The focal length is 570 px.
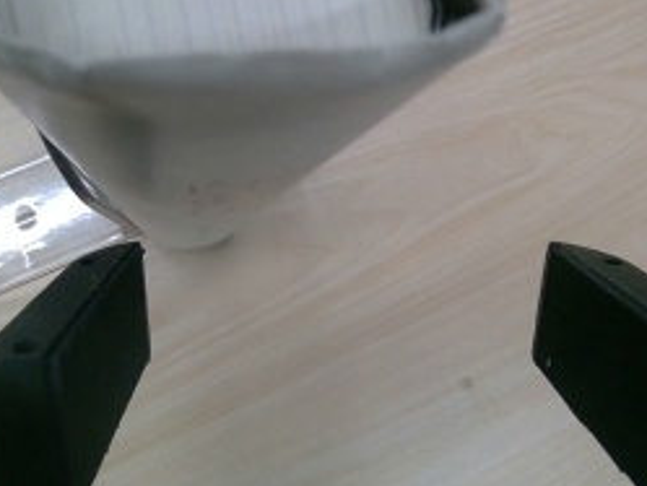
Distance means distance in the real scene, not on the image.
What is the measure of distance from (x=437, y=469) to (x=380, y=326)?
2.91 inches

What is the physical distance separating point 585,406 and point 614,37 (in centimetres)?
27.0

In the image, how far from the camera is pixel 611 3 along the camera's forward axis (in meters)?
0.299

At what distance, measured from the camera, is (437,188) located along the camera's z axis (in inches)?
10.84

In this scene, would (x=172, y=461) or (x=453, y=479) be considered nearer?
(x=172, y=461)

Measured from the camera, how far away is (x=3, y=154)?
0.233 m

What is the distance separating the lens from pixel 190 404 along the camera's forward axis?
0.247m

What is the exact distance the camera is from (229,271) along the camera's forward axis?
9.94 inches

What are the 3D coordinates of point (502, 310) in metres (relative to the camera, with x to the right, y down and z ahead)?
(0.087, 0.033, 0.281)

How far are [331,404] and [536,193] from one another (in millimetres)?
144

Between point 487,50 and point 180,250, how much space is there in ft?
0.583

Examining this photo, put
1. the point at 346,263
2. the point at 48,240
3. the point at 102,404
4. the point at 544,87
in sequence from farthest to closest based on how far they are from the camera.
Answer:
the point at 544,87, the point at 346,263, the point at 48,240, the point at 102,404

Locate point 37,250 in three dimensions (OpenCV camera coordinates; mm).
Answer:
(-123, 3, 235)

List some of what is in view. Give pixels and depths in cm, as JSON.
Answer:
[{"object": "counter", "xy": [461, 165], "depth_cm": 27.8}]

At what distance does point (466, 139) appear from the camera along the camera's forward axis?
279 millimetres

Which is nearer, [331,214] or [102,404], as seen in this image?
[102,404]

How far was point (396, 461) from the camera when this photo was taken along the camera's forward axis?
267mm

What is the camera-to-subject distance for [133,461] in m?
0.241
